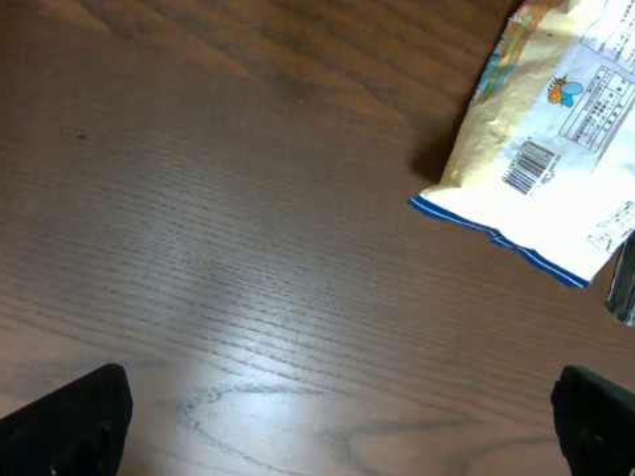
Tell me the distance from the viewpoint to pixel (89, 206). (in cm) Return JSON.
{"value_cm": 24.6}

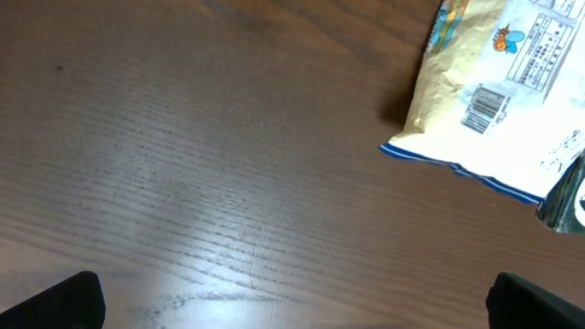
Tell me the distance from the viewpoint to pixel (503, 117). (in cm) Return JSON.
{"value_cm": 21.4}

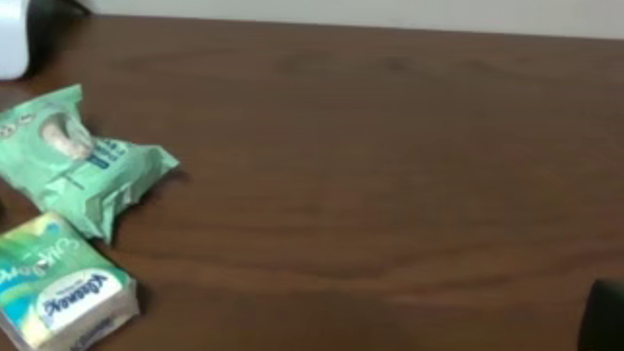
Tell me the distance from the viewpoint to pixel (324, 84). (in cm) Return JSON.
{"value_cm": 49.9}

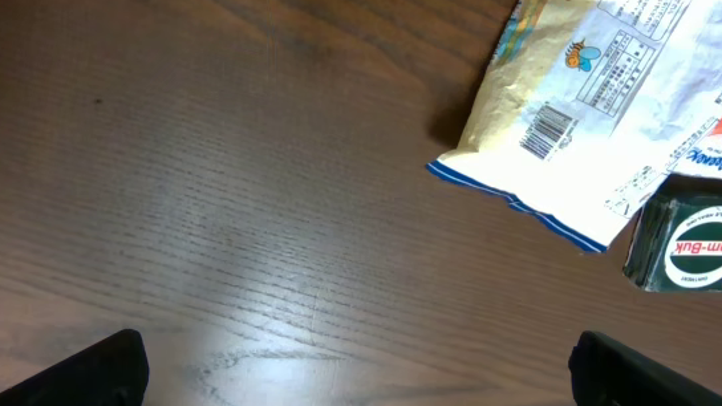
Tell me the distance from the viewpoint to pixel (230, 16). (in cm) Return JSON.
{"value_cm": 22.1}

